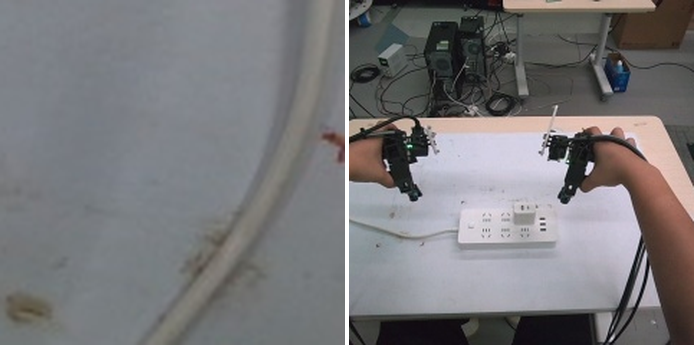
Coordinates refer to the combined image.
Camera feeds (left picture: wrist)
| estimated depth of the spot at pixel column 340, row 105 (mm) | 229 |
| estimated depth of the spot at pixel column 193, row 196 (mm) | 231 |
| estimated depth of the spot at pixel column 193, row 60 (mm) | 218 |
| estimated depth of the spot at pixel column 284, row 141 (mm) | 226 |
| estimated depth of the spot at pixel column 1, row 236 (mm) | 226 |
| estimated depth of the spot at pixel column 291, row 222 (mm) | 238 |
